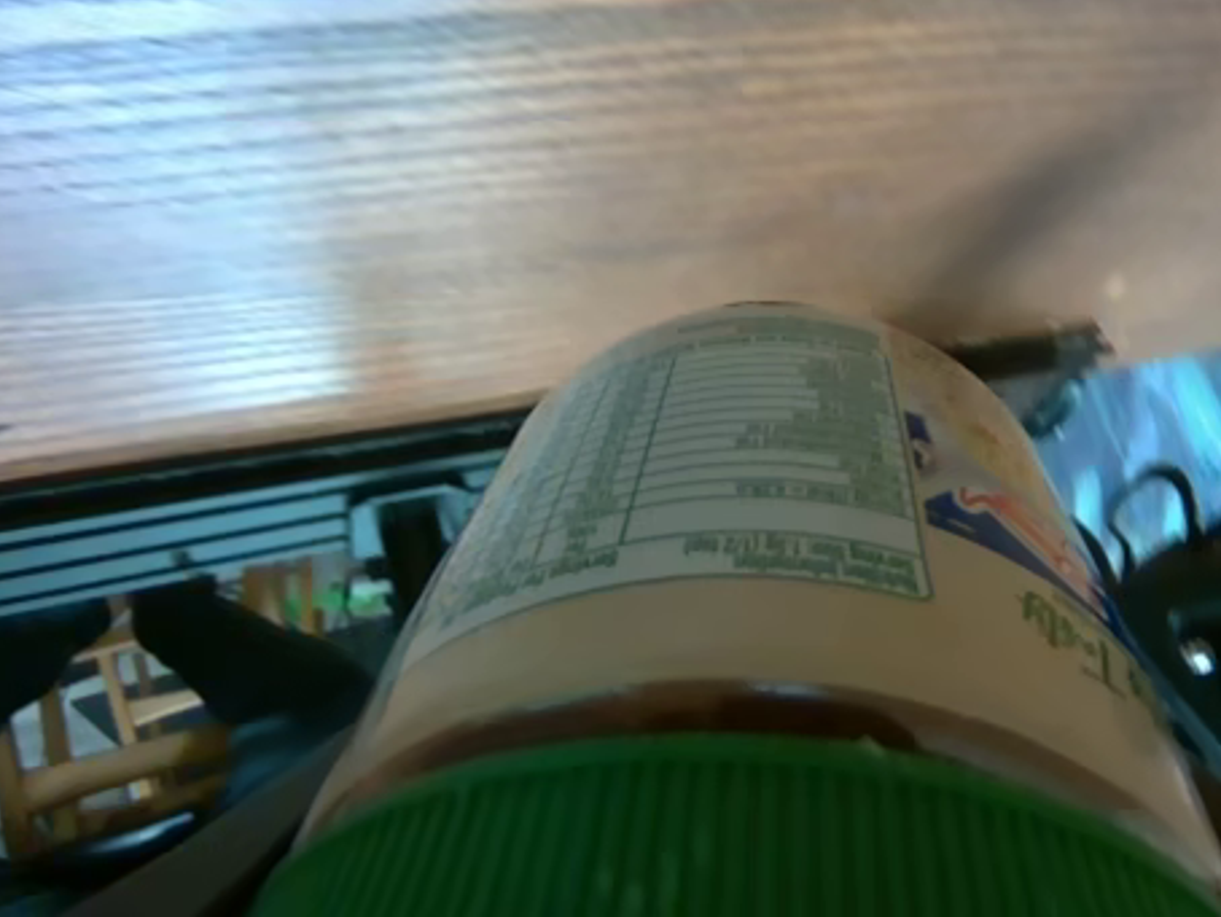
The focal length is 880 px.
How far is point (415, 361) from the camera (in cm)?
31.1
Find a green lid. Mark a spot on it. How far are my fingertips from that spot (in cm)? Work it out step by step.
Where the fingertips would meet: at (736, 744), depth ≈ 9.5 cm
Green lid: at (649, 824), depth ≈ 5.5 cm
Forward = object depth − fingertip depth = 5.5 − 9.5 = -4.0 cm
Right of the fingertips ≈ -0.5 cm
Down from the fingertips ≈ -0.9 cm
Distance = √(forward² + right² + down²) = √((-4.0)² + (-0.5)² + (-0.9)²) = 4.1 cm
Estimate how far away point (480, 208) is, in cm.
26.1
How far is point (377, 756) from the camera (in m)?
0.07
